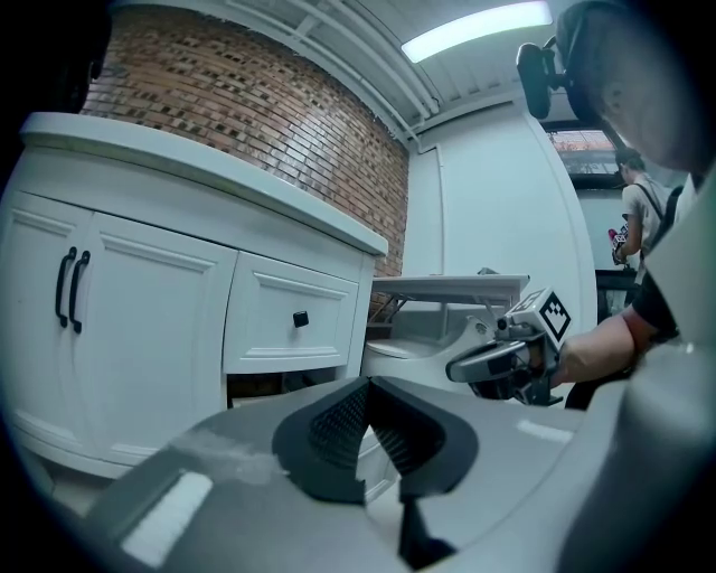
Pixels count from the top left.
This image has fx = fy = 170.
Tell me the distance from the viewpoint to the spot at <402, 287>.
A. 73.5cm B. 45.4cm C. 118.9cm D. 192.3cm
A.
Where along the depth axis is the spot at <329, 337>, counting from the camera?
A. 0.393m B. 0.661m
A.
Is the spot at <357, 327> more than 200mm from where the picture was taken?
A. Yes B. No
A.
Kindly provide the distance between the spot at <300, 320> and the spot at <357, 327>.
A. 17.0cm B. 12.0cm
A.
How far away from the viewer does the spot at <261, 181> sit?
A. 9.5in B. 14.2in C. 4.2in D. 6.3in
A.
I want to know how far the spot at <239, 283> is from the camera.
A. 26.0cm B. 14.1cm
A.
